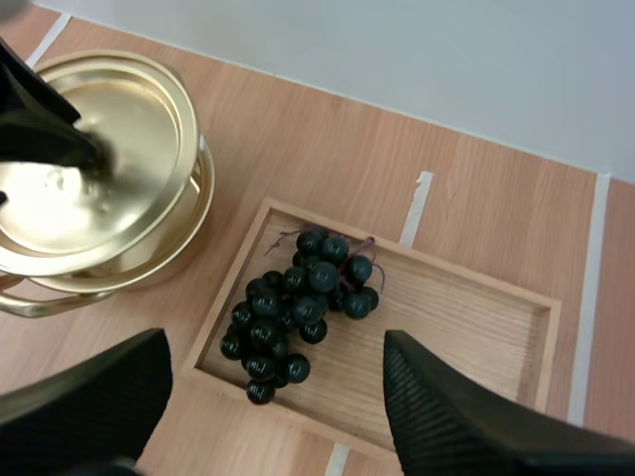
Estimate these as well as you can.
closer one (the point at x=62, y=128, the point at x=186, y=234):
the point at x=62, y=128
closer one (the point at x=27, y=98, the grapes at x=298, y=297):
the point at x=27, y=98
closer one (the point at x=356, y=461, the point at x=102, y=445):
the point at x=102, y=445
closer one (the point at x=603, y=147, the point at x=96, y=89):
the point at x=96, y=89
